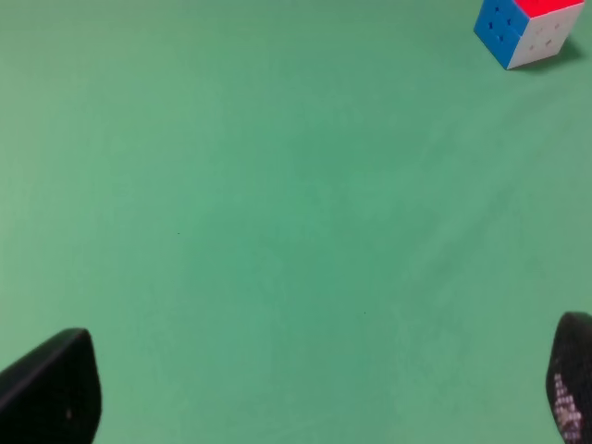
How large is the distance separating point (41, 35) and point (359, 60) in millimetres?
282

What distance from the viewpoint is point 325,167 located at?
0.43 m

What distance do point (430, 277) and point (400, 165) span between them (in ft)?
0.32

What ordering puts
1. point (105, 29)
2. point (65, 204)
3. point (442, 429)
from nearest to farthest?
1. point (442, 429)
2. point (65, 204)
3. point (105, 29)

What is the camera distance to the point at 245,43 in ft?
1.66

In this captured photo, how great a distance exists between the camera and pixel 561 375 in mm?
103

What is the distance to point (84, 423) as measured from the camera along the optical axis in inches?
3.88

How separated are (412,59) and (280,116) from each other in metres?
0.13

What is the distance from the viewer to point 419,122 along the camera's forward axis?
461 mm

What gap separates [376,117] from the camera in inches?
18.22

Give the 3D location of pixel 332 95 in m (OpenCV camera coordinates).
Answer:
(0.032, -0.104, 0.475)

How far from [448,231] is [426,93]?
13.5 centimetres

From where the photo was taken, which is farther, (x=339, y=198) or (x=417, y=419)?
(x=339, y=198)

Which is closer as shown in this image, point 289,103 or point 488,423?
point 488,423

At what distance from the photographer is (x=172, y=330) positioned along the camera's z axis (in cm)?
36.3

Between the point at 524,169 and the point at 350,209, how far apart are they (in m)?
0.14

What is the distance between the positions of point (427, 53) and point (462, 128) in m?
0.09

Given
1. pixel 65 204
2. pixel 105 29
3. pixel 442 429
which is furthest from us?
pixel 105 29

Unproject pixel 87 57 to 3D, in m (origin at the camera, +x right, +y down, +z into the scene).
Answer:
(-0.179, -0.139, 0.490)

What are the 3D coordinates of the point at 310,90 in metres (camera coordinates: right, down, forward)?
(0.013, -0.109, 0.477)

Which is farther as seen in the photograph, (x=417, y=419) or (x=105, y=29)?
(x=105, y=29)

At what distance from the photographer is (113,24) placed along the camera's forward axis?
512 millimetres

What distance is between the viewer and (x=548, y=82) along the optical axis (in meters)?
0.49
